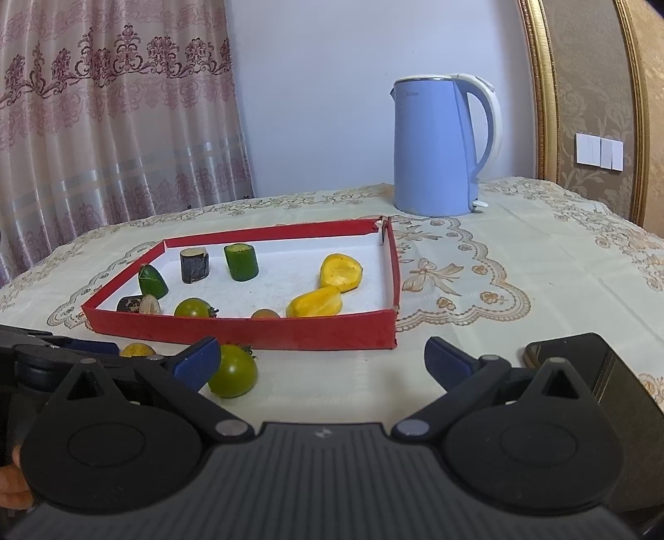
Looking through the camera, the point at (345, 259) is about thirty centimetres away.
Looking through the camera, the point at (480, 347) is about twenty centimetres away.
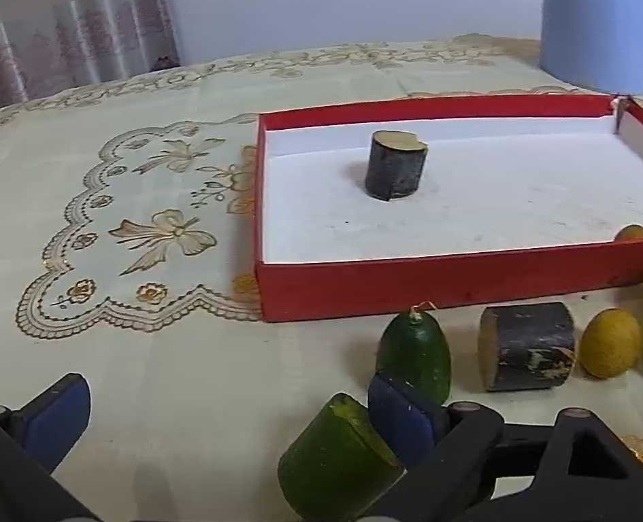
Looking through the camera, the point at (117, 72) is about one hundred seventeen centimetres away.
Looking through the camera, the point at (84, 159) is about forty-two centimetres away.
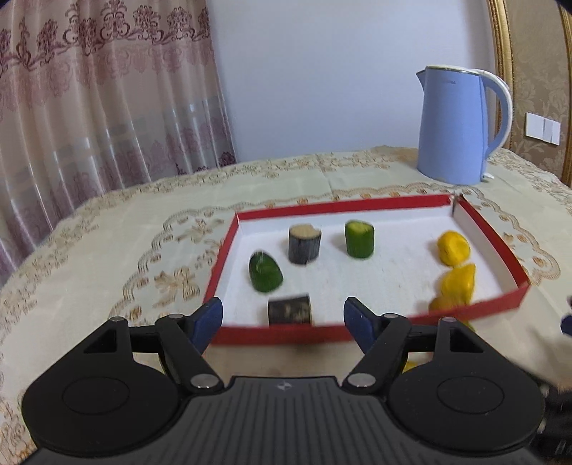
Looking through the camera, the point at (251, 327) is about twenty centimetres away.
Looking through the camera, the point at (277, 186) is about fifty centimetres away.
